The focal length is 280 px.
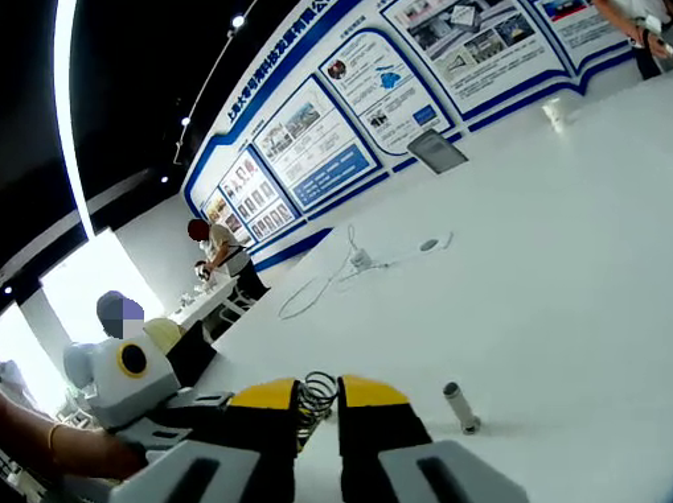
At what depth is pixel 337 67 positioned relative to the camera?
6.567ft

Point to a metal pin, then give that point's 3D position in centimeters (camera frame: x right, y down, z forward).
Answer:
(463,408), at (8.9, 10.9, 15.6)

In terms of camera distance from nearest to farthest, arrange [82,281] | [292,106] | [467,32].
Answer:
[467,32] → [292,106] → [82,281]

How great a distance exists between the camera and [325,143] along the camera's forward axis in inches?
99.87

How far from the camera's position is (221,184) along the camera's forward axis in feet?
12.389

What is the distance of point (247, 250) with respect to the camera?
439.9 cm

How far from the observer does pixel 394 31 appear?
1585 mm

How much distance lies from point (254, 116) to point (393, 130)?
160.2 cm

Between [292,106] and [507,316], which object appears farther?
[292,106]

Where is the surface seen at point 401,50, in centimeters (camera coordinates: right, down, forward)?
(51.9, -151.9, 166.9)

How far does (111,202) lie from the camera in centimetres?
374.7

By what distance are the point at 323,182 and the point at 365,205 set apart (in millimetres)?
508

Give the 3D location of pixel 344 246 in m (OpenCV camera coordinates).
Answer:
(0.027, -0.018, 0.931)

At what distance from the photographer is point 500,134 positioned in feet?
5.502

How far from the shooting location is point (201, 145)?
11.481 ft

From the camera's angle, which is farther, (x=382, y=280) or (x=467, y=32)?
(x=467, y=32)

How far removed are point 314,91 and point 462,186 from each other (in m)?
2.080

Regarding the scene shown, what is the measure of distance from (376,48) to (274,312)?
208.6cm
